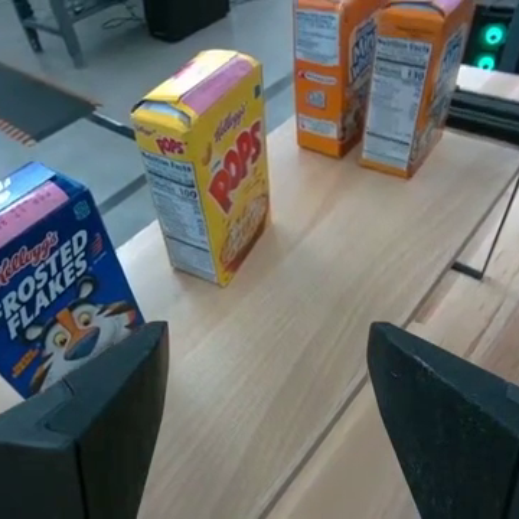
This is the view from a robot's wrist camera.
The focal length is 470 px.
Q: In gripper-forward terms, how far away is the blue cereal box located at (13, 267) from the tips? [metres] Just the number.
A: 0.08
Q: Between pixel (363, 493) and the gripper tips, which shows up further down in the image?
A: pixel (363, 493)
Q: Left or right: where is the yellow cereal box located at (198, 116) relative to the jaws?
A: left
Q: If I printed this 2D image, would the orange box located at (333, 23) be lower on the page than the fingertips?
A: no
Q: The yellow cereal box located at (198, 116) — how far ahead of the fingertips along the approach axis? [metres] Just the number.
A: 0.14
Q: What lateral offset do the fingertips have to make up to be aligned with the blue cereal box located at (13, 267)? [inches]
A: left 4
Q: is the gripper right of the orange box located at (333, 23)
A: no
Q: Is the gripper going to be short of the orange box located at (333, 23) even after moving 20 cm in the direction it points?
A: yes
